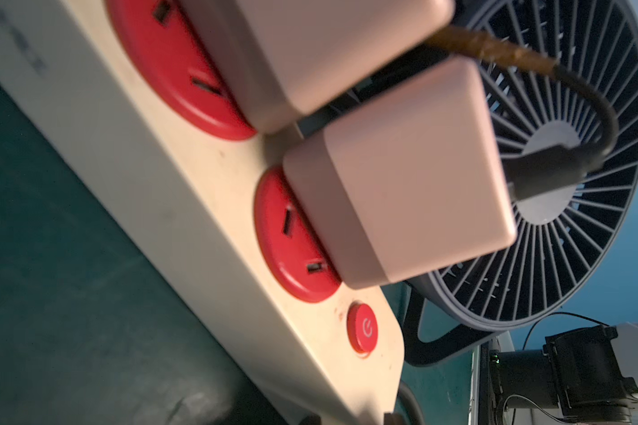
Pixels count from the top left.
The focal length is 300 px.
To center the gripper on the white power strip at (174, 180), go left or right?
left

